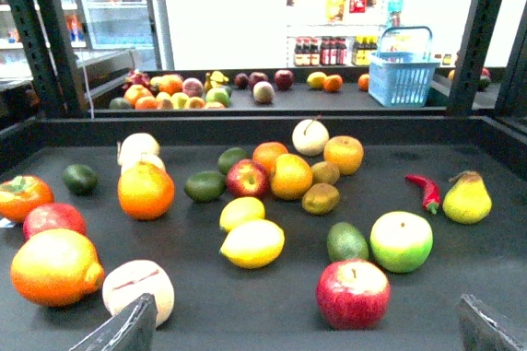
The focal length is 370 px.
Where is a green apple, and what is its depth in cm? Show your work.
Position in the image: (402, 240)
Opposite edges: (369, 242), (433, 242)
Size in pixels = 433 - 369 = 64 px
Physical size: about 8.6 cm
Depth = focal length * physical size / size in pixels = 370 * 8.6 / 64 = 49.7 cm
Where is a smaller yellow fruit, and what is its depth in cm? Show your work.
Position in the image: (241, 213)
Opposite edges: (219, 220), (263, 203)
Size in pixels = sqrt((263 - 219)^2 + (220 - 203)^2) = 47 px
Physical size: about 8.1 cm
Depth = focal length * physical size / size in pixels = 370 * 8.1 / 47 = 63.8 cm
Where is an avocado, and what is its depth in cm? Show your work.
Position in the image: (347, 241)
Opposite edges: (326, 242), (365, 239)
Size in pixels = sqrt((365 - 326)^2 + (242 - 239)^2) = 39 px
Physical size: about 5.7 cm
Depth = focal length * physical size / size in pixels = 370 * 5.7 / 39 = 54.1 cm
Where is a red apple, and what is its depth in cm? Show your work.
Position in the image: (353, 293)
Opposite edges: (315, 294), (391, 294)
Size in pixels = 391 - 315 = 76 px
Physical size: about 8.4 cm
Depth = focal length * physical size / size in pixels = 370 * 8.4 / 76 = 40.9 cm
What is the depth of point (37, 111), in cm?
118.0
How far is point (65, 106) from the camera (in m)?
1.105
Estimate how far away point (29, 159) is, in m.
0.896
